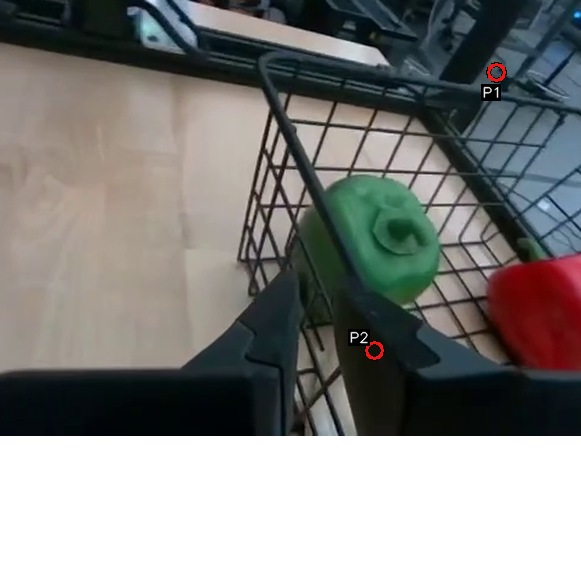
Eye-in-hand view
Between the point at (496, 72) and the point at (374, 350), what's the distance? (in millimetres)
4347 millimetres
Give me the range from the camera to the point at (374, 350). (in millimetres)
72 millimetres
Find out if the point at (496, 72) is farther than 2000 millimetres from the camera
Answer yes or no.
yes
